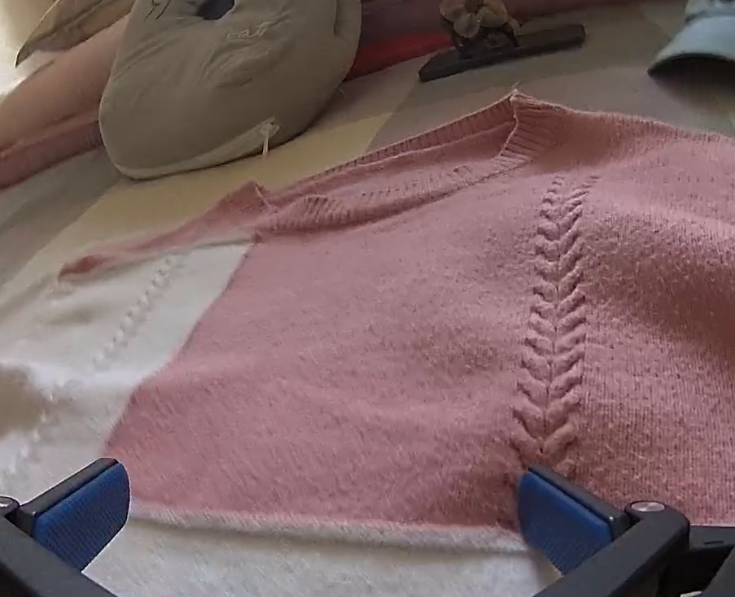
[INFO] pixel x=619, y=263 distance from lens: 0.20 m
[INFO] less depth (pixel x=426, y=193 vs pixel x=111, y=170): Pixel x=426, y=193
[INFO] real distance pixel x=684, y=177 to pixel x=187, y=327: 0.25 m
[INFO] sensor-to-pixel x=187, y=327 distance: 0.29 m
